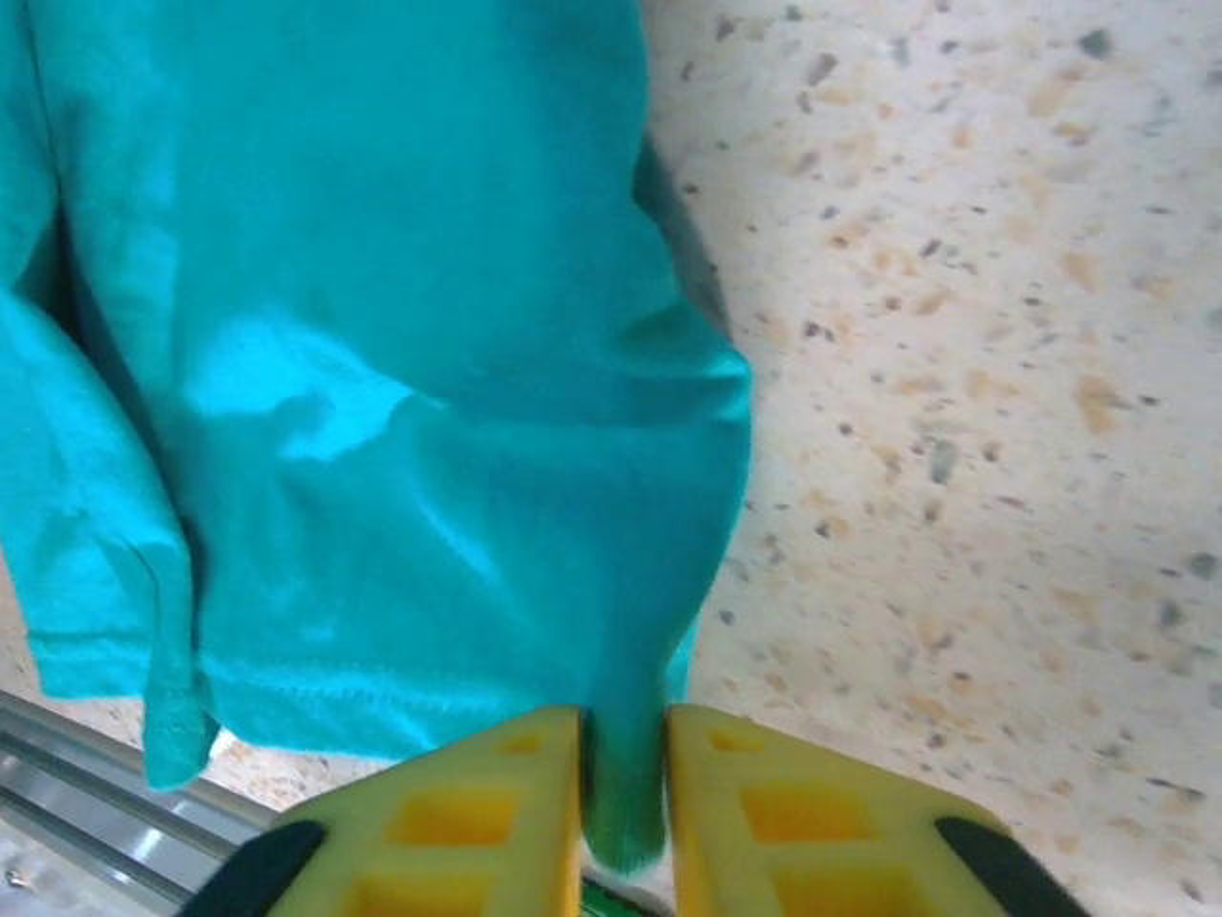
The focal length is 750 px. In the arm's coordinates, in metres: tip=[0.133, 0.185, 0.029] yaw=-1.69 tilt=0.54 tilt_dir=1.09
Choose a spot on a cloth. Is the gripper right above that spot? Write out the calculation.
Cloth: at (375, 411)
Spot straight below the gripper: (635, 731)
Gap right in the image ≈ -0.055 m
Gap up in the image ≈ 0.034 m
Image right, in the arm's axes = (cos(yaw), sin(yaw)) = (cos(-1.69), sin(-1.69)) = (-0.119, -0.993)
Image up, in the arm's axes = (-sin(yaw), cos(yaw)) = (0.993, -0.119)
Move = gap right · image right + gap up · image up = -0.055 · (-0.119, -0.993) + 0.034 · (0.993, -0.119) = (0.040, 0.051) m
Target = tip + move = (0.133, 0.185) + (0.040, 0.051) = (0.173, 0.236) m
Length of the move = √(0.040² + 0.051²) = 0.065 m
Lined up (within 0.02 m)? 0.065 ≥ 0.02, so no
